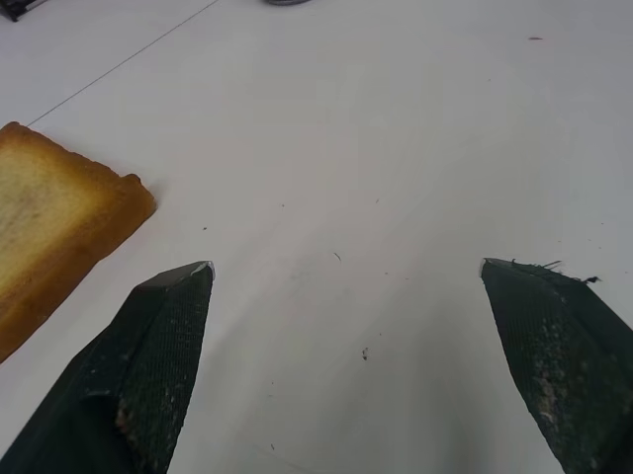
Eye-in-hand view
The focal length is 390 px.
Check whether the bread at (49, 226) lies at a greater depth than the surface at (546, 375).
Yes.
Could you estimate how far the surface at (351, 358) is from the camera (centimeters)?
About 14.5 cm.
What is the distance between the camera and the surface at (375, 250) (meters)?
About 0.169 m.
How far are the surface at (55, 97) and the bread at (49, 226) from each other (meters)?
About 0.146 m.
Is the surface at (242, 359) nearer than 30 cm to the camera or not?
Yes.
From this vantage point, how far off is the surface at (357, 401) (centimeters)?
About 13.7 cm.
